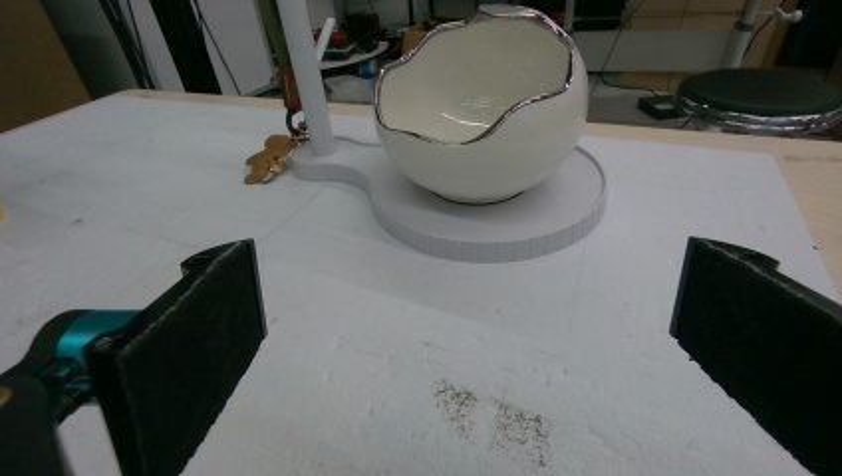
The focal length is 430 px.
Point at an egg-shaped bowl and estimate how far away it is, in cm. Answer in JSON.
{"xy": [477, 110], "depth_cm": 30.6}
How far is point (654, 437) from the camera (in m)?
0.17
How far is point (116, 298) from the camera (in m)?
0.26
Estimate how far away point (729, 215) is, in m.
0.27
